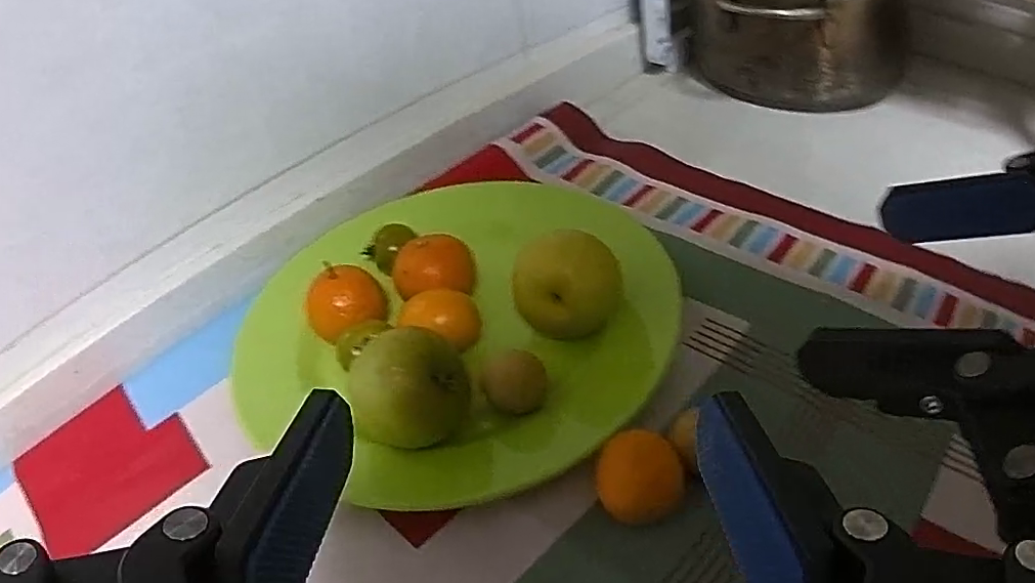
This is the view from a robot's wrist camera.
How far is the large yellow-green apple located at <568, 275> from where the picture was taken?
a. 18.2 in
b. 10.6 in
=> b. 10.6 in
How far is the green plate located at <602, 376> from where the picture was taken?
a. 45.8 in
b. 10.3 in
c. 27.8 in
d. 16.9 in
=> b. 10.3 in
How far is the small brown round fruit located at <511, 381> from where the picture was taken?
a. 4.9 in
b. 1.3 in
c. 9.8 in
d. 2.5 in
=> c. 9.8 in
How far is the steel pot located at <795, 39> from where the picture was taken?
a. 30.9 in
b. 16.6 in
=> b. 16.6 in
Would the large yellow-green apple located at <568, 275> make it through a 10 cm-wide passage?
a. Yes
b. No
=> a. Yes
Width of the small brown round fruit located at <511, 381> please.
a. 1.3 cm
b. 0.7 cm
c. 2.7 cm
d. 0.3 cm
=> c. 2.7 cm
